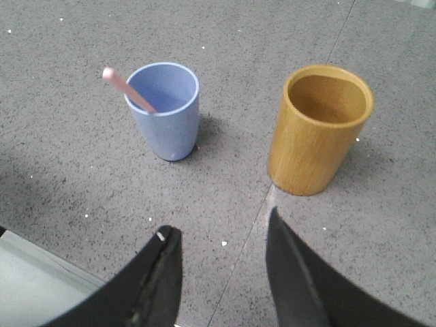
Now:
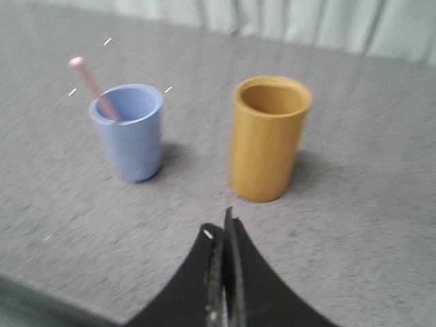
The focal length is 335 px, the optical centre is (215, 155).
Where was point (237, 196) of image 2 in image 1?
[276, 186]
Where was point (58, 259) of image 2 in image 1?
[96, 242]
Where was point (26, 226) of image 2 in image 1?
[63, 203]
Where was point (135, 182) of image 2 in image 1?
[170, 161]
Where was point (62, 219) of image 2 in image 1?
[98, 198]
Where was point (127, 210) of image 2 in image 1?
[162, 193]
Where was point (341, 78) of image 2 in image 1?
[403, 42]
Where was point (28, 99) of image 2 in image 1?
[57, 51]
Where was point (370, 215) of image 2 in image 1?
[419, 220]
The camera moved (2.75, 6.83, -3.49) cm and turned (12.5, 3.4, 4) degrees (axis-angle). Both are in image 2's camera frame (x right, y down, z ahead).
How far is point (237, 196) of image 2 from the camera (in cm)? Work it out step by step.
In image 1: (276, 186)
Lens distortion: small
With the camera's turn undone = (276, 186) rotated by (-12.5, -3.4, -4) degrees = (263, 258)
Shift in y = 258 - 196 = 62 px
Pixels from centre = 258 - 155 = 103 px
Depth = (focal length * move down - pixels from centre * move ahead) / shift = (335 * 6.83 - 103 * (-3.49)) / 62 = (2288.05 - (-359.47)) / 62 = 2647.52 / 62 = 42.7 cm
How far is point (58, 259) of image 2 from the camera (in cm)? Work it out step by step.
In image 1: (96, 242)
Lens distortion: small
With the camera's turn undone = (96, 242) rotated by (-12.5, -3.4, -4) degrees = (71, 340)
Shift in y = 340 - 259 = 81 px
Pixels from centre = 340 - 155 = 185 px
Depth = (focal length * move down - pixels from centre * move ahead) / shift = (335 * 6.83 - 185 * (-3.49)) / 81 = (2288.05 - (-645.65)) / 81 = 2933.7 / 81 = 36.2 cm
